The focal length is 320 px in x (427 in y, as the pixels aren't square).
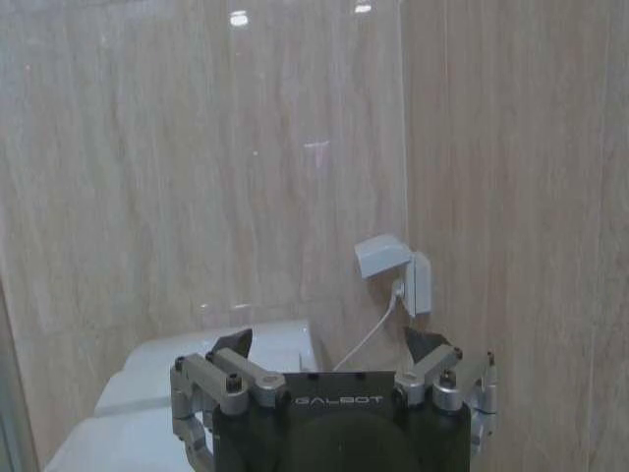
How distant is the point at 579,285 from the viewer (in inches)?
12.90

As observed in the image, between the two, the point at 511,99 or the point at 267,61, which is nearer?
the point at 511,99

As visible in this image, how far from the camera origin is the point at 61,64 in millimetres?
762

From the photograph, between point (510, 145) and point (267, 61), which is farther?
point (267, 61)

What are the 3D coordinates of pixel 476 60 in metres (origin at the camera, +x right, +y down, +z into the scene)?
(0.239, -0.205, 0.482)

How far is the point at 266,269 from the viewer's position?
84.4 centimetres

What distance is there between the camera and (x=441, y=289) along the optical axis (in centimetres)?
65.6

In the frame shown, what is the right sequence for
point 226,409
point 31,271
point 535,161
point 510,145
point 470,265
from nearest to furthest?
point 226,409 → point 535,161 → point 510,145 → point 470,265 → point 31,271

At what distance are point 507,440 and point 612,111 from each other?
35.6 centimetres

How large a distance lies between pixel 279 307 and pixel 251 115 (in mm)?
376

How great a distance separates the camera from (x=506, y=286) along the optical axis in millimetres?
446

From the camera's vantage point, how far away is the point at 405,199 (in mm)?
835

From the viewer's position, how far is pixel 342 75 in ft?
2.58

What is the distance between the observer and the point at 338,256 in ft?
2.78

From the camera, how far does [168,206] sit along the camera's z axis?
809 mm

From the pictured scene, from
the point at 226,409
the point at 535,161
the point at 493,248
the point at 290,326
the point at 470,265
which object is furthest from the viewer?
the point at 290,326

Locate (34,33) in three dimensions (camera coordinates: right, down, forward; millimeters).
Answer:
(-673, -367, 756)

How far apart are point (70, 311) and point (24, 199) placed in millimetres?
237

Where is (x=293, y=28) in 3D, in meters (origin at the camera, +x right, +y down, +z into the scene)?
(-0.060, -0.383, 0.767)

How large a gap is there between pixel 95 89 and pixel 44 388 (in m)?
0.62

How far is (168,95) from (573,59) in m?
0.78

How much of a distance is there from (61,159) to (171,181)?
0.893 feet
